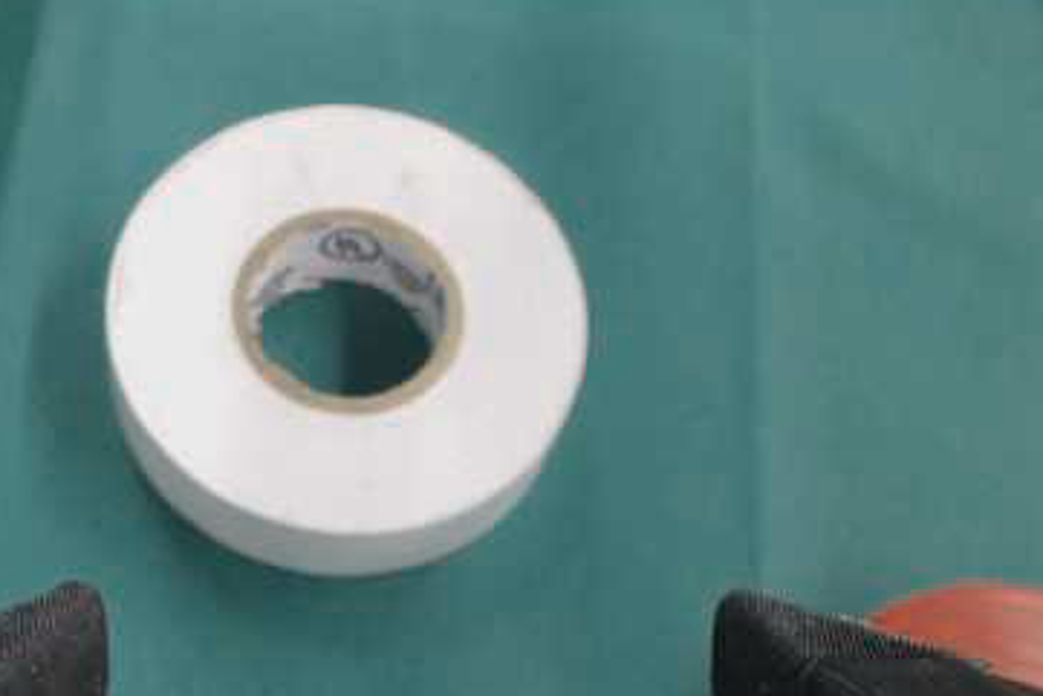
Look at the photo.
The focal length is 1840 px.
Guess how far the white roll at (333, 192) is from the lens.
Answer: 0.291 meters
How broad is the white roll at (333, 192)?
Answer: 0.073 meters
